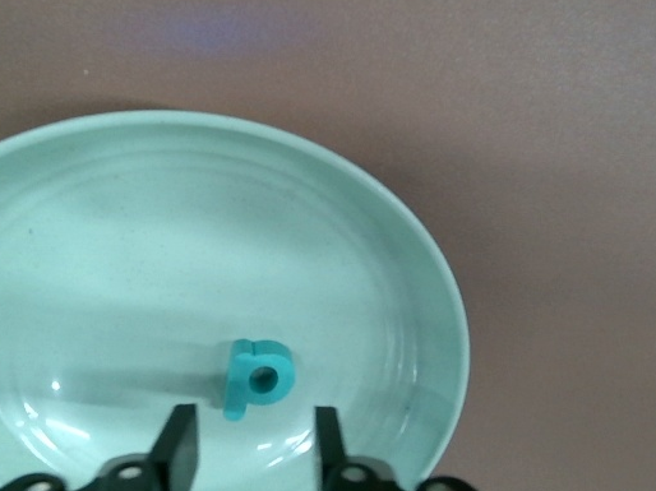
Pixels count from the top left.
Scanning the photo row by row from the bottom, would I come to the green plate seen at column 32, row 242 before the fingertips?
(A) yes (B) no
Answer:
B
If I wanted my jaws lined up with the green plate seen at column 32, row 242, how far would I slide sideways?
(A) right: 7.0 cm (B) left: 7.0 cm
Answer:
B
